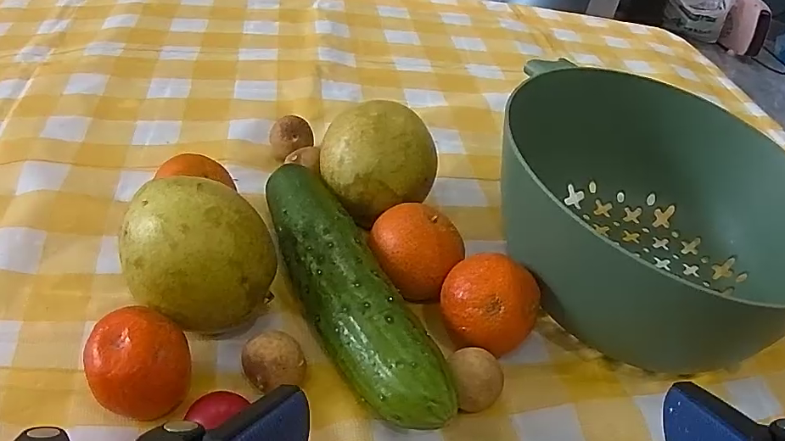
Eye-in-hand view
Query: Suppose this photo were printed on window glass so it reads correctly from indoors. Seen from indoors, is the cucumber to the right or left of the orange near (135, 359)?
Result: right
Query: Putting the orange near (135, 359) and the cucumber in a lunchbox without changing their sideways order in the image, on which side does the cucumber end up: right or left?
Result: right
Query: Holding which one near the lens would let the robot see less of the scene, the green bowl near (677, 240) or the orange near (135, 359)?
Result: the green bowl
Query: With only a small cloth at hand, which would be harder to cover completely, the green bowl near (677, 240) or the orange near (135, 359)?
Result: the green bowl
